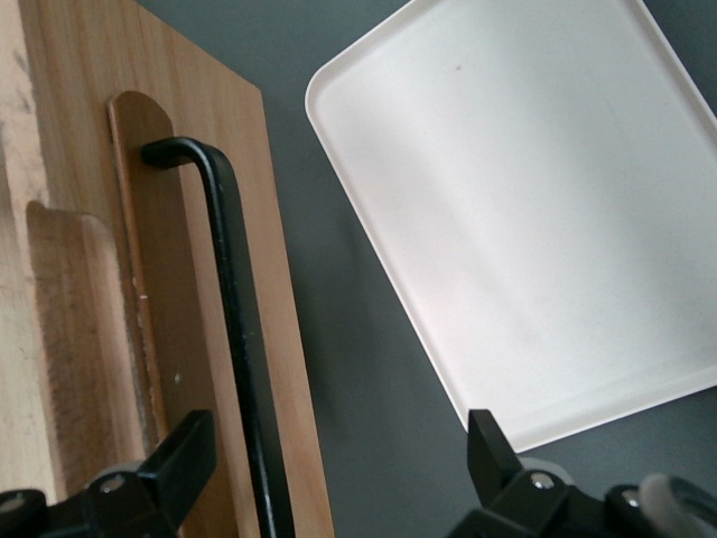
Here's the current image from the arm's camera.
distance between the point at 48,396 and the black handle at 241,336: 0.057 meters
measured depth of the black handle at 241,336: 0.146 meters
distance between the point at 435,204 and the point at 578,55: 0.161 meters
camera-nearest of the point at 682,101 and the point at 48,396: The point at 48,396
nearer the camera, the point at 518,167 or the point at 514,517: The point at 514,517
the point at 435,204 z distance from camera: 0.382 meters
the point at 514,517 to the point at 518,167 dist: 0.324 meters
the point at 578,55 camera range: 0.339 meters
